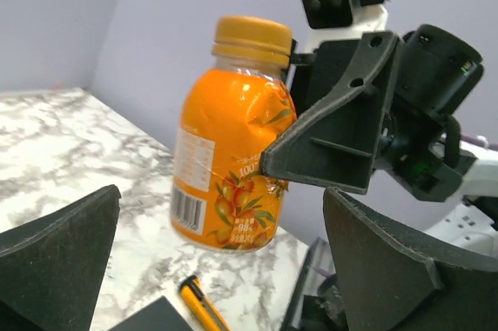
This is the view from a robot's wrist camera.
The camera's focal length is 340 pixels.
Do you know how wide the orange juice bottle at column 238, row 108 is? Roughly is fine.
approx. 5 cm
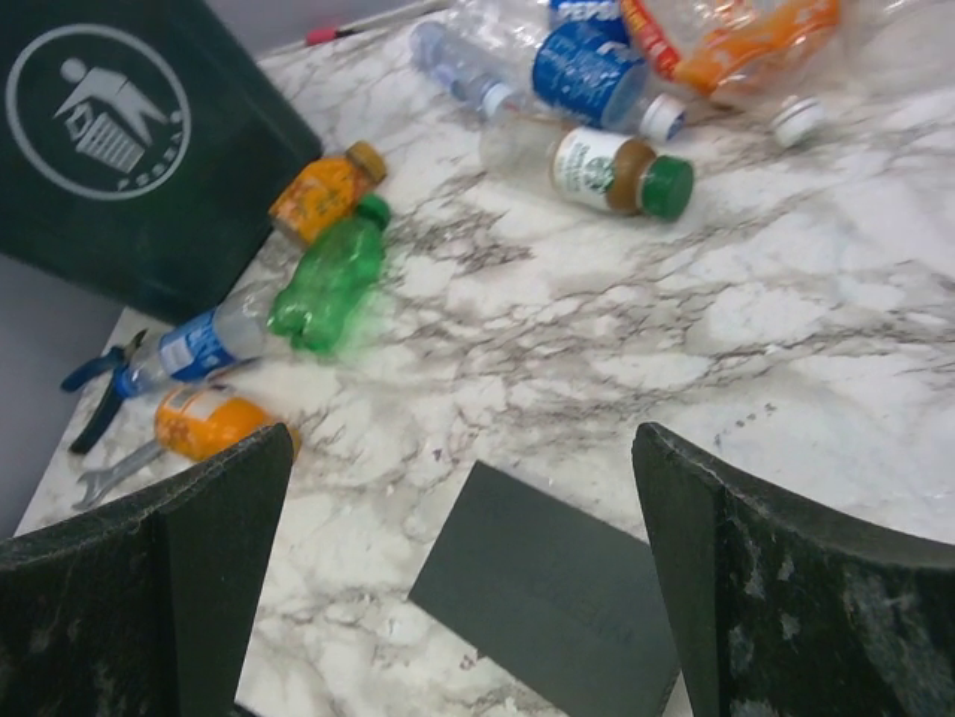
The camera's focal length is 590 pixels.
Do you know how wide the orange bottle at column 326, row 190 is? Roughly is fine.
approx. 6 cm
